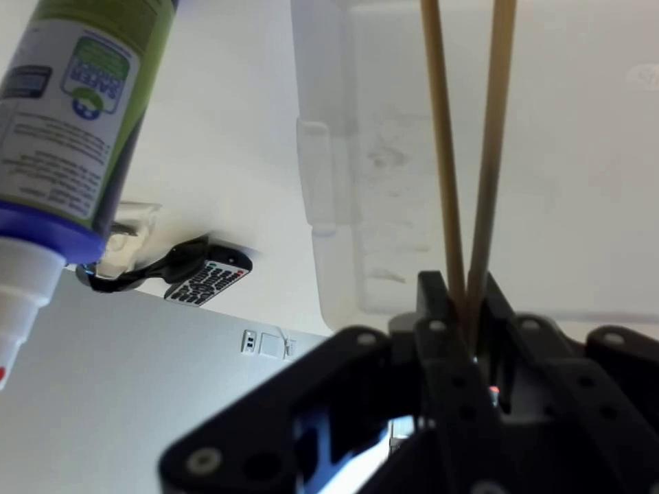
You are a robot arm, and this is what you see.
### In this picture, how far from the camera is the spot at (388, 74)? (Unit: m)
~0.230 m

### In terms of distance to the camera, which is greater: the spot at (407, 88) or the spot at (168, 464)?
the spot at (407, 88)

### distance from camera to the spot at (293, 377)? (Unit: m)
~0.107 m

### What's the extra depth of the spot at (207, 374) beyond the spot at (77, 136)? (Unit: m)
~2.272 m

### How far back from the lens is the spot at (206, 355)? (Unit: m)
~2.464 m

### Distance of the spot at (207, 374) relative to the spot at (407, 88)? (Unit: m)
~2.409 m

